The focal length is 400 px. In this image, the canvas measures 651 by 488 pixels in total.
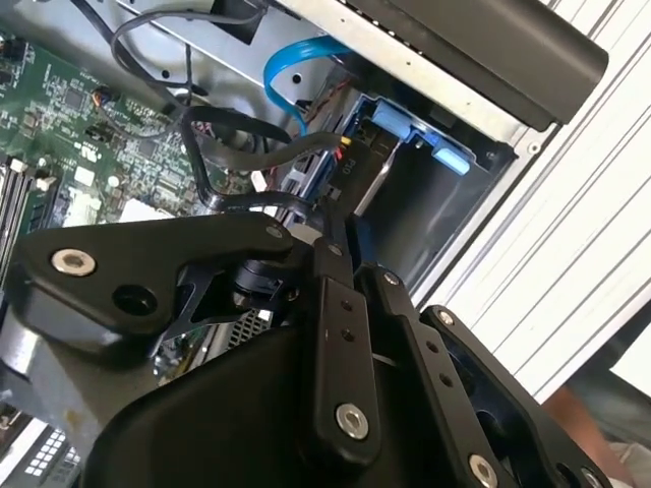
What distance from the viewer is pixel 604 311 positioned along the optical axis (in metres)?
0.386

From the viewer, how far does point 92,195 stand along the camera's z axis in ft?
1.069

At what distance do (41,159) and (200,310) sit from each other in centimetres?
28.7

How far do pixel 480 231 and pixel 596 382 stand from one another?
57.2 cm

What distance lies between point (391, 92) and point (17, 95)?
0.290m

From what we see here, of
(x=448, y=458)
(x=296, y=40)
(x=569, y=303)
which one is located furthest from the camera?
(x=569, y=303)

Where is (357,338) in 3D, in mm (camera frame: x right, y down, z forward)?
(7, 21, 88)

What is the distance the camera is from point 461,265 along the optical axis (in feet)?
1.203

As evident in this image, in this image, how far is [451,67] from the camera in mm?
149

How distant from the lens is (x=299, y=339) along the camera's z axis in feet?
0.297

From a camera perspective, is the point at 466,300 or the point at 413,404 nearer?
the point at 413,404

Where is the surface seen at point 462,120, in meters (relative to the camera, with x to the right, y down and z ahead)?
(0.058, -0.051, 0.169)

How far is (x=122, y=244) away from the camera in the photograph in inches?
3.21

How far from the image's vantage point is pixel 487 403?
0.333ft

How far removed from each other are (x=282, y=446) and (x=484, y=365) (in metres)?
0.064

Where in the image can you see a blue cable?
(280, 67)

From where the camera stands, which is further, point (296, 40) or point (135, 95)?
point (135, 95)

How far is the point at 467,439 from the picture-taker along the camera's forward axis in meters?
0.072
